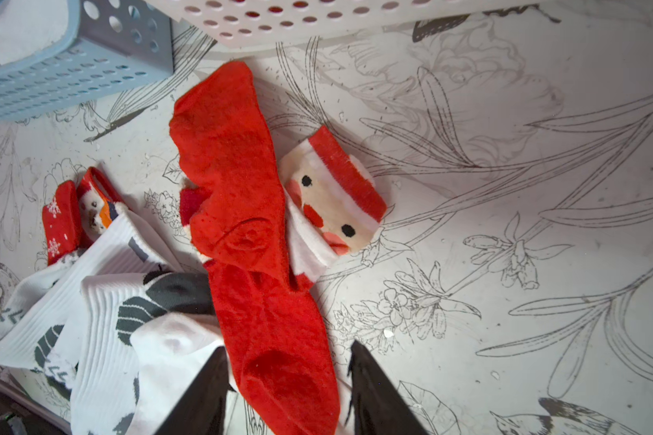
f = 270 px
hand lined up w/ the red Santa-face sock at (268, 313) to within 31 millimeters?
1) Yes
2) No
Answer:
2) No
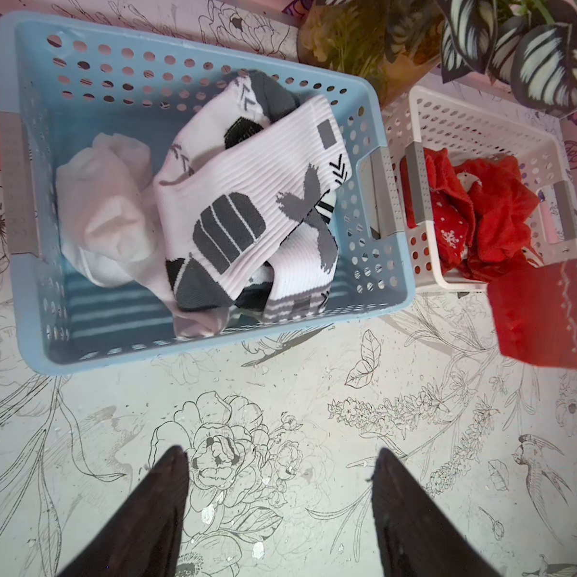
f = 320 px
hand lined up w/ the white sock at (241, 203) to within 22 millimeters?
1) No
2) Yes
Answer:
1) No
